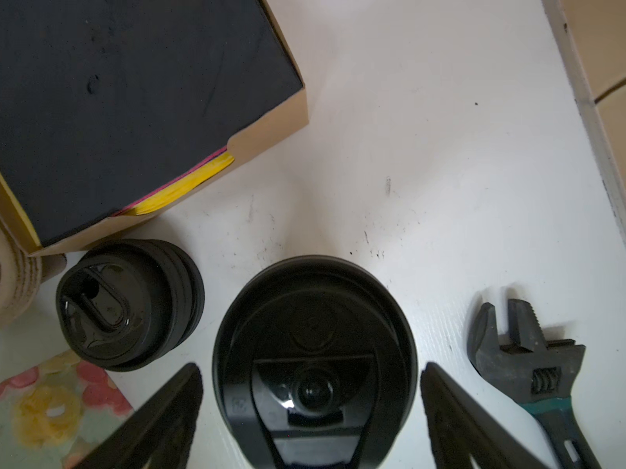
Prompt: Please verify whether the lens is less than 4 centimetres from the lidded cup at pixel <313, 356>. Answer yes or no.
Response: No.

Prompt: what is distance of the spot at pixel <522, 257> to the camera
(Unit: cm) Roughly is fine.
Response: Its depth is about 23 centimetres.

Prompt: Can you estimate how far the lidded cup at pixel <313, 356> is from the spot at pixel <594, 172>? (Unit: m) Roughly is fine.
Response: Around 0.29 metres.

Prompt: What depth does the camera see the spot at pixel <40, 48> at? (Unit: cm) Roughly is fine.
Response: Depth: 17 centimetres.

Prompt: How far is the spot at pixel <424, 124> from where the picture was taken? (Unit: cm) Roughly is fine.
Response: Maybe 22 centimetres.

